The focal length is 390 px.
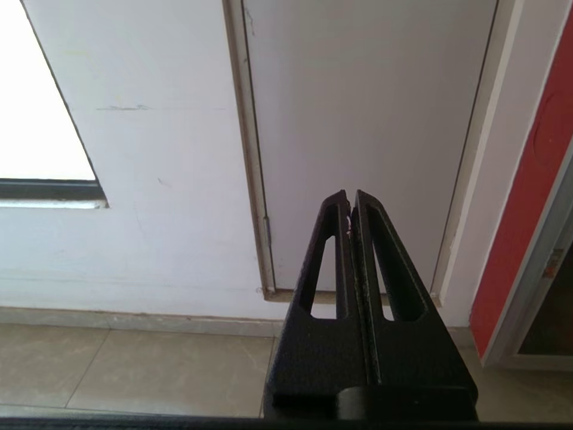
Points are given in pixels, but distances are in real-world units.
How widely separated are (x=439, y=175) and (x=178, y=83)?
26.75 inches

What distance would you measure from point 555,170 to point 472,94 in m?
0.250

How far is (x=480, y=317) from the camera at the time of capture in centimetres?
111.3

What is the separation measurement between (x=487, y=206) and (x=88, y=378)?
1381mm

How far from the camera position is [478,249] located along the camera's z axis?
1.067 m

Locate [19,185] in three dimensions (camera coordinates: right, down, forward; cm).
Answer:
(-82.8, -9.2, 128.3)

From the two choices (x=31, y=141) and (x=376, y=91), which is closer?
(x=376, y=91)

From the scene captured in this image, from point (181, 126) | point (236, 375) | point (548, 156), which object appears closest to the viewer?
point (548, 156)

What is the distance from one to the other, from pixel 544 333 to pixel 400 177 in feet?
1.846

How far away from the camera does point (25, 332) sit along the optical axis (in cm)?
156.1

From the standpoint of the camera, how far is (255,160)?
41.27 inches

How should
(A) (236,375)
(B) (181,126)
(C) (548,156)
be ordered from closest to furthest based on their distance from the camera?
(C) (548,156)
(B) (181,126)
(A) (236,375)

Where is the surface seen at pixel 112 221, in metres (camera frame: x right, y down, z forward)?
(-0.520, 0.019, 1.219)

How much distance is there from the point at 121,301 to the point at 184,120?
31.30 inches

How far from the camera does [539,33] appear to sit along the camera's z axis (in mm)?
735

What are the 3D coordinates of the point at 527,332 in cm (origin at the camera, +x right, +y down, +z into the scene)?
(63.5, 31.0, 97.3)

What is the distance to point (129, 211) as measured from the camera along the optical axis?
1.184 meters

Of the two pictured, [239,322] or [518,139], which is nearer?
[518,139]

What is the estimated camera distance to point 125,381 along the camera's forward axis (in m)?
1.339

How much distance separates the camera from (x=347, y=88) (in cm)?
89.5

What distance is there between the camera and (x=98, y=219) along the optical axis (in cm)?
122.2

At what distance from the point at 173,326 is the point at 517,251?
45.67 inches

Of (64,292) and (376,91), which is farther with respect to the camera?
(64,292)
